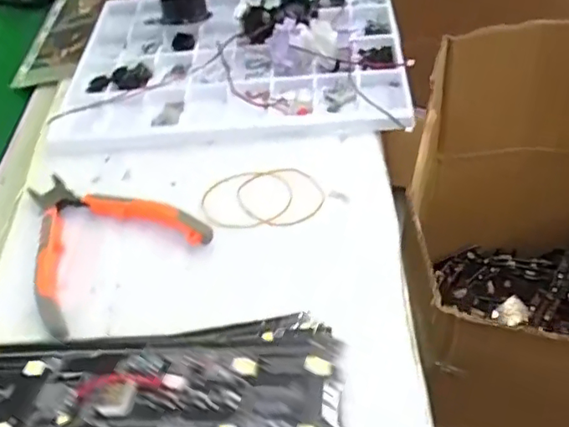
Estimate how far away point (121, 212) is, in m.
0.417
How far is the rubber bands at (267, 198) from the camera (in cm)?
43.9
